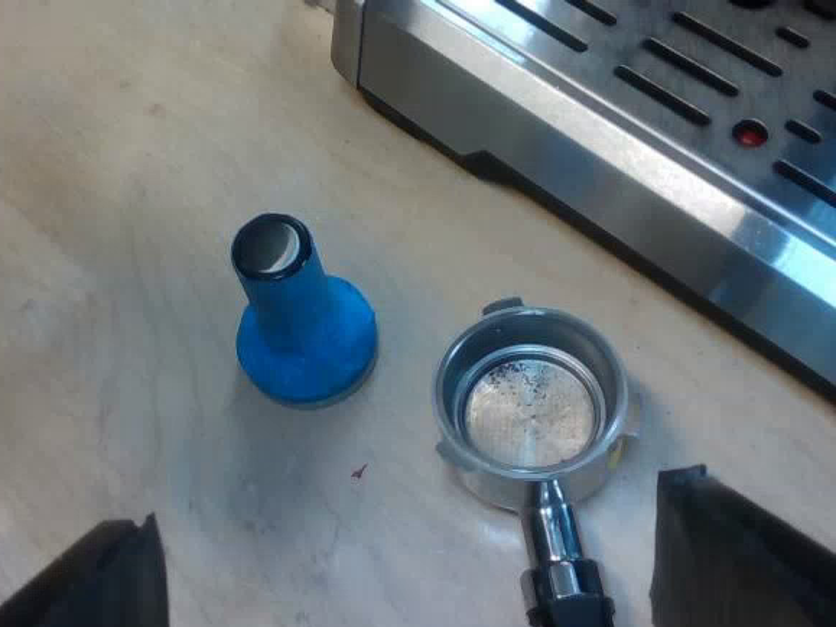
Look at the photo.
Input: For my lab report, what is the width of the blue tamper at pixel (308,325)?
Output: about 4.5 centimeters
